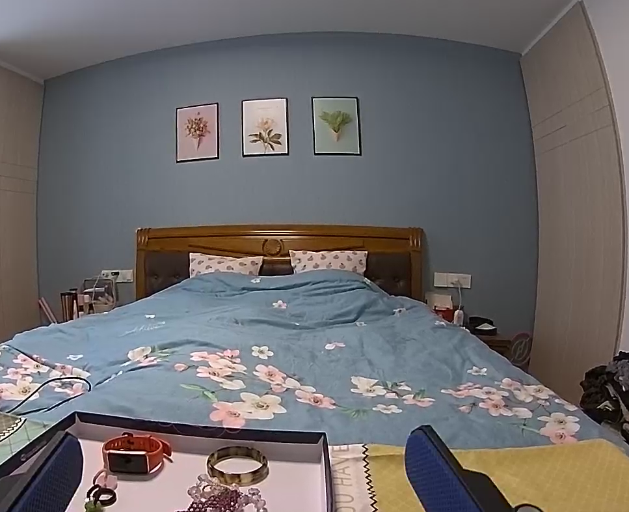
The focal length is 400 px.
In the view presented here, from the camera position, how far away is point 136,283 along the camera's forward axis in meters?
2.456

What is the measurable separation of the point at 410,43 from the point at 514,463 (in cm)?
277.8

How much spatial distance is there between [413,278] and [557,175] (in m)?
1.201

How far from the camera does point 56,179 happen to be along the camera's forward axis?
257.5 centimetres

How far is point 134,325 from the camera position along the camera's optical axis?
1324mm

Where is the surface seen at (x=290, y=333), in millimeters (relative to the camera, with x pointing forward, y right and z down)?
(1375, -82, 268)

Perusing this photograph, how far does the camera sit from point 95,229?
2.566 metres

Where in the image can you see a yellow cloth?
(587, 484)

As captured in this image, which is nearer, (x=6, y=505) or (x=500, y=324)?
(x=6, y=505)

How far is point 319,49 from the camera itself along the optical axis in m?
2.511

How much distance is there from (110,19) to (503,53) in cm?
267.1

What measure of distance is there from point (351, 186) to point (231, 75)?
111.2cm

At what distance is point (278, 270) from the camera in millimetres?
2347

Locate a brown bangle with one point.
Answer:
[237,464]

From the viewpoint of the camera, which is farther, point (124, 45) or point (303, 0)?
point (124, 45)

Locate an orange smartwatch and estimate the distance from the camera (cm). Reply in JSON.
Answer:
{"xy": [135, 453], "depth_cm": 32.2}

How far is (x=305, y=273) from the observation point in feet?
7.287

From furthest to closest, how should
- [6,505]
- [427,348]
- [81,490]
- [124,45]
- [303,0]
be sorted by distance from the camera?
[124,45] > [303,0] > [427,348] > [81,490] > [6,505]

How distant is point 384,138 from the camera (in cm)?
250.1

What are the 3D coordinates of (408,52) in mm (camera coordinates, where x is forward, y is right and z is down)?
(2491, 703, -1427)
